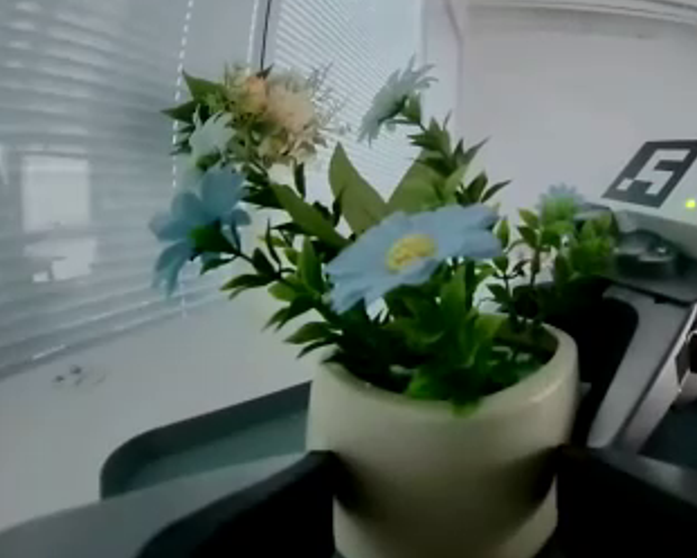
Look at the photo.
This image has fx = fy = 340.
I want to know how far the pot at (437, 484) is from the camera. 0.074 m.
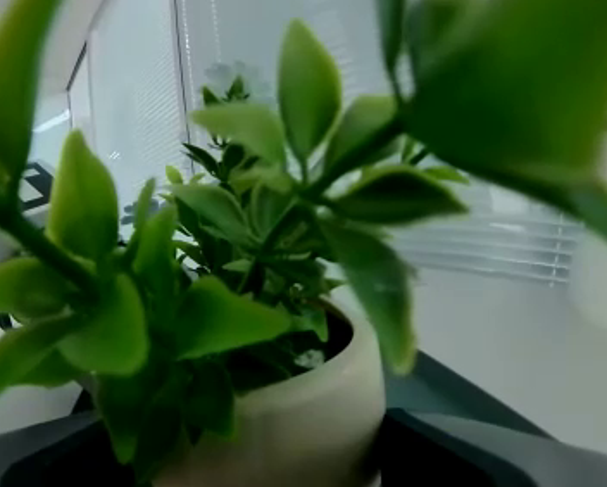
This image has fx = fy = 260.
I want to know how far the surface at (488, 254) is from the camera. 0.445 m.
